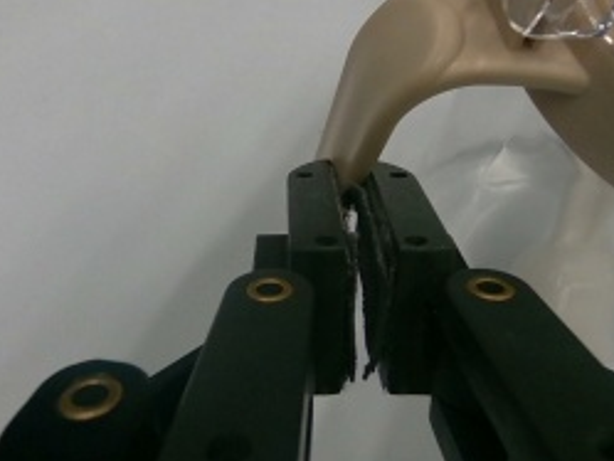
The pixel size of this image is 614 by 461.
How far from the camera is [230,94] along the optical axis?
0.583 feet

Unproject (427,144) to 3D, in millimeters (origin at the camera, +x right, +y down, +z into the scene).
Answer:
(41, -29, 179)

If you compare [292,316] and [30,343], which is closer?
[292,316]

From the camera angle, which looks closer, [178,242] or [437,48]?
[437,48]

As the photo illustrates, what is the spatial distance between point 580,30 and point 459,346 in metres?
0.054

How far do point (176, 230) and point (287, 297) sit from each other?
8.4cm

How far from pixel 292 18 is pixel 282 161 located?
67mm

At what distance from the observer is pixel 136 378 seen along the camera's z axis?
0.064 m

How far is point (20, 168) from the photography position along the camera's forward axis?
0.155 meters

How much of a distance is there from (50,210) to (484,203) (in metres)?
0.132

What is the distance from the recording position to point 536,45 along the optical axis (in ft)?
0.286

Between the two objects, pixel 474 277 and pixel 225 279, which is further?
pixel 225 279

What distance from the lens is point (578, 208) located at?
6.84 inches

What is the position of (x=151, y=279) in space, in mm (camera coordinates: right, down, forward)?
(-42, 13, 144)

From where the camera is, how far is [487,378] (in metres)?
0.062

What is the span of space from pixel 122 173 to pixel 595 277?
147mm

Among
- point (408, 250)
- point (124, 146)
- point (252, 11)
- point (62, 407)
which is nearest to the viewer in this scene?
point (62, 407)

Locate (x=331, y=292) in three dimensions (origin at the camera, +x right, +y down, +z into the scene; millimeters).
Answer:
(4, 10, 84)

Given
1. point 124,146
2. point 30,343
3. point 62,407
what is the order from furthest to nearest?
point 124,146
point 30,343
point 62,407

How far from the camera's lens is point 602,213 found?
0.174 metres

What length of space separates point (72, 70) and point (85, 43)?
1.3 centimetres

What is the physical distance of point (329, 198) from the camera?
10.0 centimetres

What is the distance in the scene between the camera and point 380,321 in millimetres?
87
